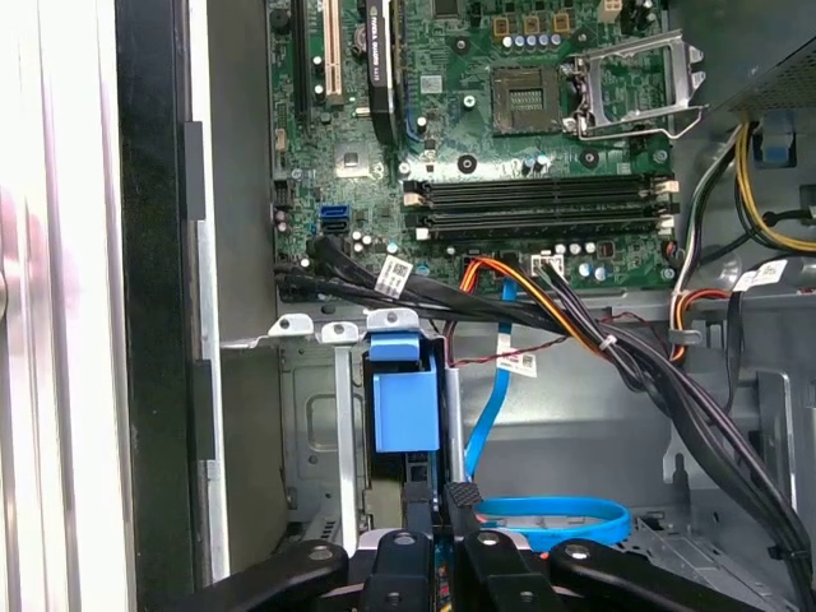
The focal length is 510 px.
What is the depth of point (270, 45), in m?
0.32
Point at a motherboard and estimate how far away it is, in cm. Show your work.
Position in the image: (431, 145)
Opposite edges: (273, 145), (670, 145)
Apparent size = 670 - 273 = 397 px
Real size ≈ 24.3 cm
Depth = focal length × real size / apparent size = 510 × 24.3 / 397 = 31.2 cm
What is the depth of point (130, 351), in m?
0.16
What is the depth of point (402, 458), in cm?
17.4
